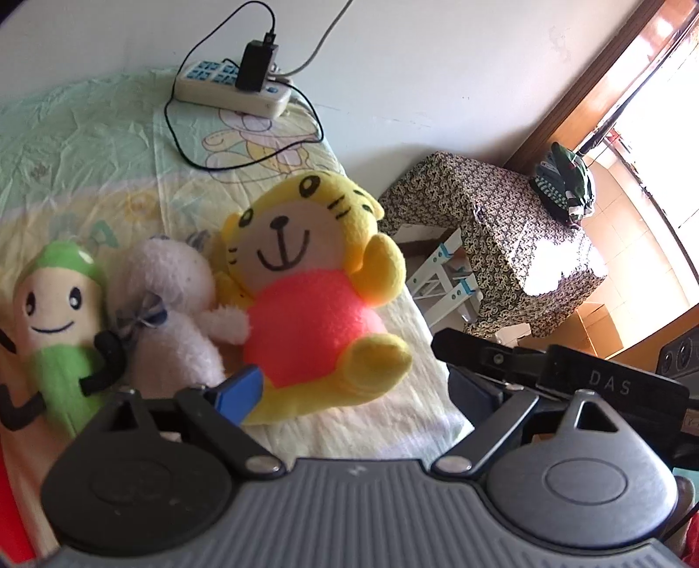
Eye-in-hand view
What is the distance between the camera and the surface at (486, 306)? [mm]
707 millimetres

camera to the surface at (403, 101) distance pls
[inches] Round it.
27 inches

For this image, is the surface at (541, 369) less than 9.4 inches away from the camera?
yep

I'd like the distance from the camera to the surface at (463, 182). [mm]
790 millimetres

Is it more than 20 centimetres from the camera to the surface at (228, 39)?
yep

